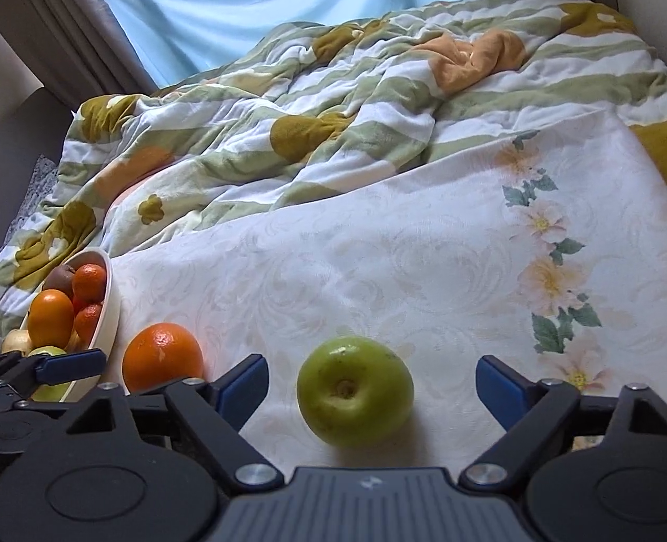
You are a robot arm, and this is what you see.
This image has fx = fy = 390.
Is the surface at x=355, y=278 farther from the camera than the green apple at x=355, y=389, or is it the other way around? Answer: The surface at x=355, y=278, I'd say.
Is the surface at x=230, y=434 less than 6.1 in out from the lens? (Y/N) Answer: Y
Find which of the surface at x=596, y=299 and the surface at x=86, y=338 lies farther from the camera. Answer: Looks like the surface at x=86, y=338.
